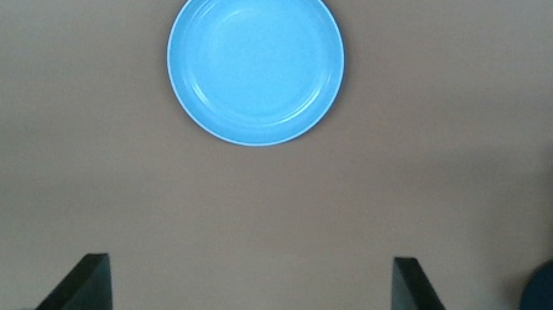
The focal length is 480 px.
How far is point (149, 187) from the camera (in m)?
0.602
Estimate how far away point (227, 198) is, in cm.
60.3
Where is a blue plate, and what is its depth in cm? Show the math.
Pixel: (255, 56)
Opposite edges: (167, 58), (343, 58)
Apparent span = 343 − 167 = 176 px
Real span ≈ 20.0 cm
Depth = focal length × real span ÷ apparent span = 480 × 20.0 ÷ 176 = 54.5 cm
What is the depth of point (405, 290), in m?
0.129
